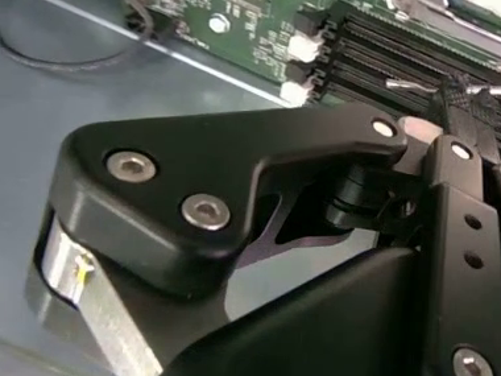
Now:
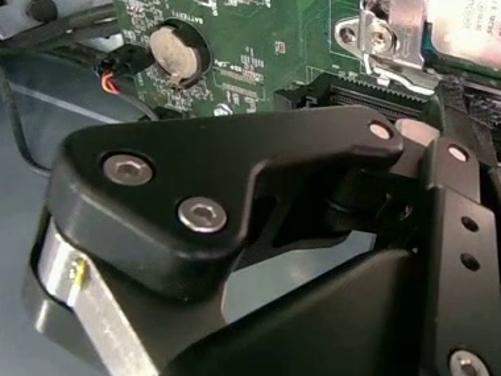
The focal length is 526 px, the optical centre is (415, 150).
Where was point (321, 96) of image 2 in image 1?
[339, 22]
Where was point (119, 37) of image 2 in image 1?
out of view
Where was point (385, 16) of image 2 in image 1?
out of view
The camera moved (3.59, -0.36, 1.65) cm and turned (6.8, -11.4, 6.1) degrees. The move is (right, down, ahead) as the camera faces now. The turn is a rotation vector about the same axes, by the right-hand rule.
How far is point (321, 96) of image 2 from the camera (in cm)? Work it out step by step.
Same point in image 1: (339, 22)
Lens distortion: small
Without the rotation = (339, 22) rotated by (-6.8, 11.4, -6.1) degrees = (435, 91)
Disparity in x = 435 − 321 = 114 px
Pixels from centre = 435 − 415 = 20 px
Depth = (focal length × move right − pixels from centre × move ahead) / disparity = (526 × 3.59 − 20 × 1.65) / 114 = (1888.34 − 33) / 114 = 1855.34 / 114 = 16.3 cm
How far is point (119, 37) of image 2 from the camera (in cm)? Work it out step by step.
Same point in image 1: out of view, so can't triangulate
Estimated depth ≈ 21.9 cm
